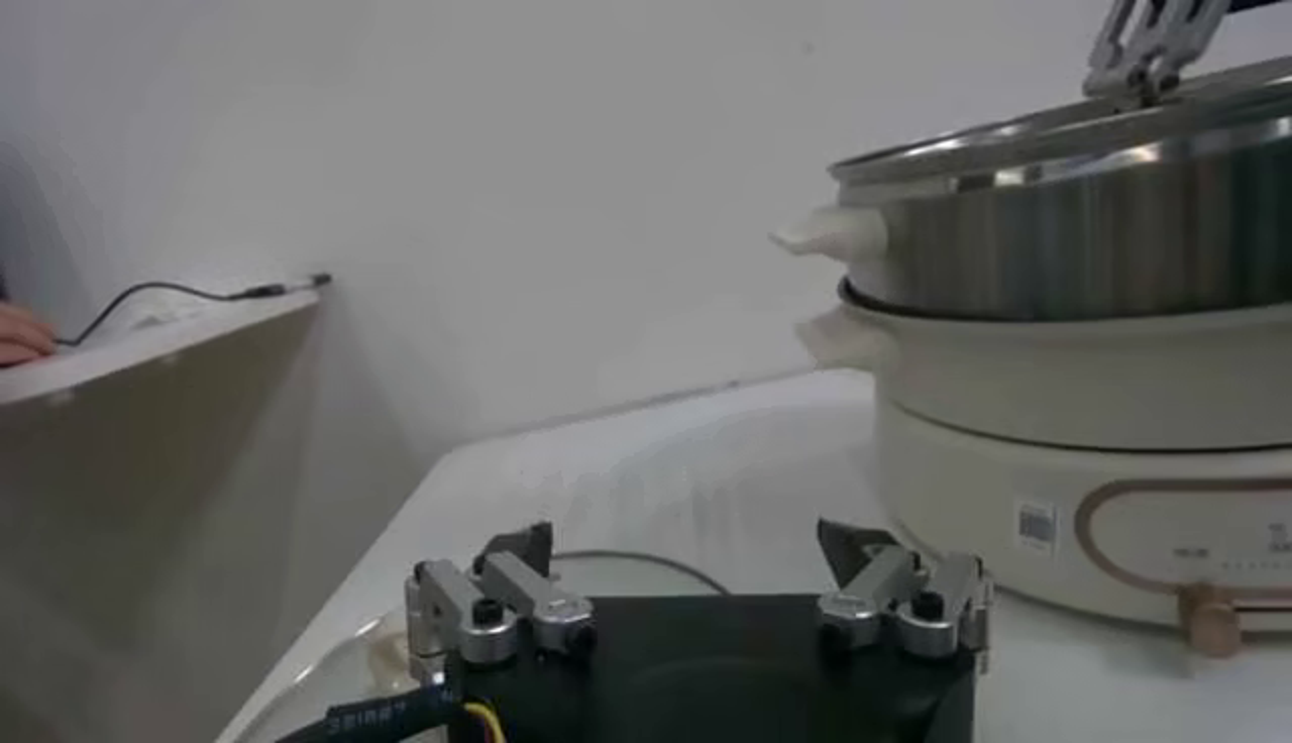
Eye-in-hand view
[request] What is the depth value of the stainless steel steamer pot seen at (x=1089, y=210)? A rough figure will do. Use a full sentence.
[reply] In camera coordinates, the stainless steel steamer pot seen at (x=1089, y=210) has a depth of 239 millimeters.
